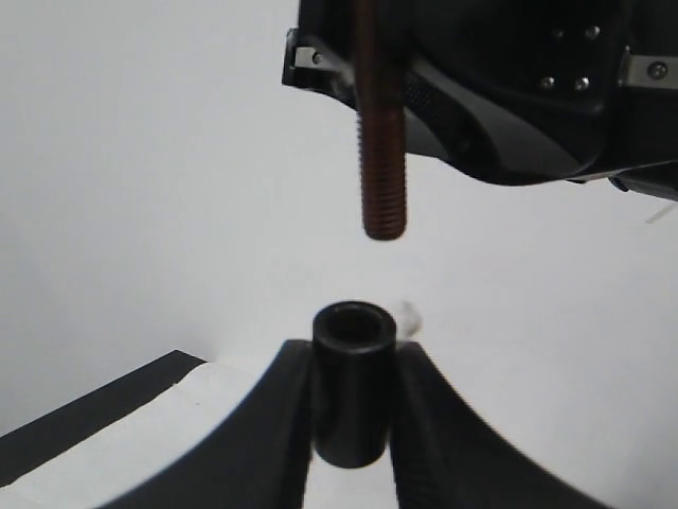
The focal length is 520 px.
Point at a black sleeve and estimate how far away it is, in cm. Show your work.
Position in the image: (355, 403)
Opposite edges: (354, 301), (354, 468)
Apparent span = 468 − 301 = 167 px
Actual span ≈ 3.5 cm
Distance = focal length × actual span ÷ apparent span = 520 × 3.5 ÷ 167 = 10.9 cm
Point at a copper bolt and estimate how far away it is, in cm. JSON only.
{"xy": [381, 159], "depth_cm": 11.2}
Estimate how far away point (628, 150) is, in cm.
12.3
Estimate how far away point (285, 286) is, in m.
0.745
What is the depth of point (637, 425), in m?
0.611
